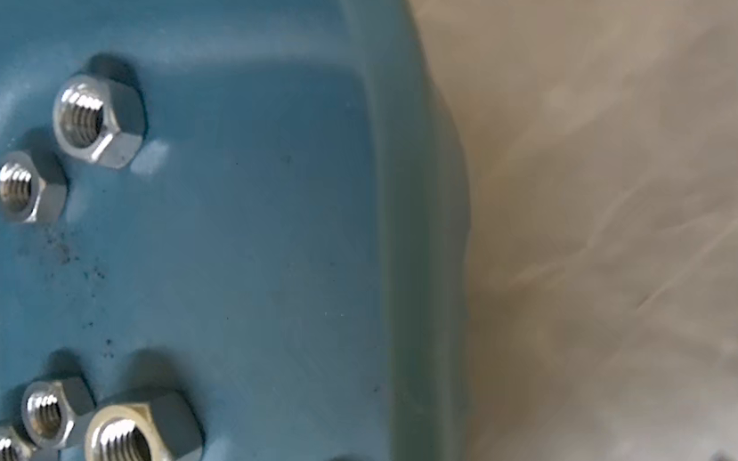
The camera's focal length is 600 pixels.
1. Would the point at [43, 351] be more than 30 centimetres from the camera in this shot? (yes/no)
no
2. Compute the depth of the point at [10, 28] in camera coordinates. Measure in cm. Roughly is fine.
Around 15 centimetres.
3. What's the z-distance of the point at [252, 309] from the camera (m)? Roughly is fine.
Close to 0.14 metres.
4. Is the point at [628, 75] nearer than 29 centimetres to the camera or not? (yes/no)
yes
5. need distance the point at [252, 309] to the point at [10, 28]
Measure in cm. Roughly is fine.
approx 8 centimetres
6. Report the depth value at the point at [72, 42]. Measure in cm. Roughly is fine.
Somewhere near 15 centimetres.
